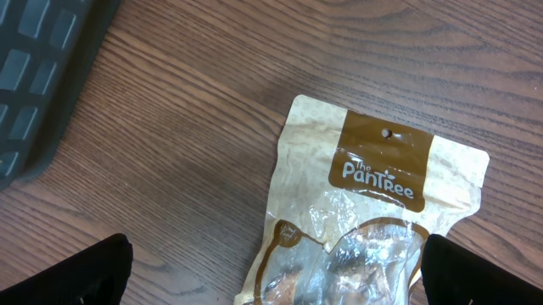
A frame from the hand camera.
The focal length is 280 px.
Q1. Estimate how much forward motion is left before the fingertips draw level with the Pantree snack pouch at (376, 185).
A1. Around 9.7 cm forward.

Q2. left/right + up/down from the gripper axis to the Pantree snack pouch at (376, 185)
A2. Shift 7.5 cm to the right and 3.6 cm down.

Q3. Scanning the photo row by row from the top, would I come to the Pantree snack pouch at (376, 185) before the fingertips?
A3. Yes.

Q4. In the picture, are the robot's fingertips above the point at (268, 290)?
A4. Yes.

